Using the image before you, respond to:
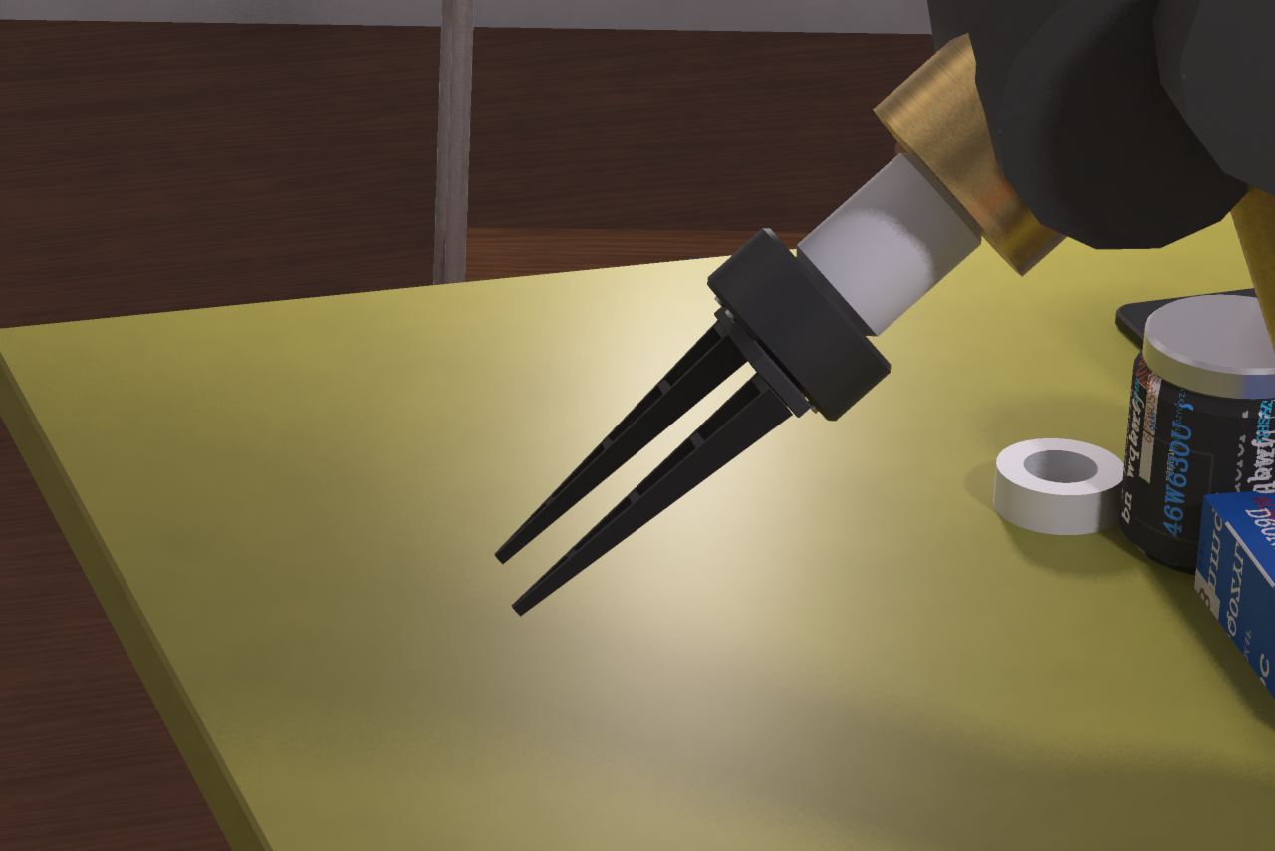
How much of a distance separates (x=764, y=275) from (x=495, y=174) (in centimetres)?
319.1

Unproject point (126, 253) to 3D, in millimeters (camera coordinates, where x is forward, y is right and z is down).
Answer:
(4772, -454, -153)

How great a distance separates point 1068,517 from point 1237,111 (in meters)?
0.578

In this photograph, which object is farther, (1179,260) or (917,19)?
(917,19)

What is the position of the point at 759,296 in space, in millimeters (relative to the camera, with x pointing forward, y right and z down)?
(1786, 41, -43)

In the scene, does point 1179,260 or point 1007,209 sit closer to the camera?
point 1007,209

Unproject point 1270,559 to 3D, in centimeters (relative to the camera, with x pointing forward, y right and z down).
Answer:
(218.0, 25.7, 5.4)

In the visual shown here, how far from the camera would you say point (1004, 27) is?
1.763 meters

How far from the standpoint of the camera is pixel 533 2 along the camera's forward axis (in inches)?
208.49

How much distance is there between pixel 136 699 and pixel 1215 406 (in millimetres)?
1924

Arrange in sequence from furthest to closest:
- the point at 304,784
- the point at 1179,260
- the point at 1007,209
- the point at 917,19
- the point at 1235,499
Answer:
the point at 917,19
the point at 1179,260
the point at 1235,499
the point at 304,784
the point at 1007,209

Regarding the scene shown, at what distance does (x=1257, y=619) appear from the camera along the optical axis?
7.149ft

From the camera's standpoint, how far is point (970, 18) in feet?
5.895

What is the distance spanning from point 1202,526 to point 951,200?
47.6 cm

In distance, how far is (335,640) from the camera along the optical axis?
2177mm

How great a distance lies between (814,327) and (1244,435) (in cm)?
48.6

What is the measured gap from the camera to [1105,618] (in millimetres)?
2224

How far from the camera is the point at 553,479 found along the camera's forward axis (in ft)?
7.606

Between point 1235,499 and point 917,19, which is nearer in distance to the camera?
point 1235,499

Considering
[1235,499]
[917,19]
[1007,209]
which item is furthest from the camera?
[917,19]

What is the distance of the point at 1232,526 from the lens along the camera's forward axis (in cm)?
220.6

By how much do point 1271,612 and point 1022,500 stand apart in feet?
0.536

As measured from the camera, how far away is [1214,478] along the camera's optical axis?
223.6 cm
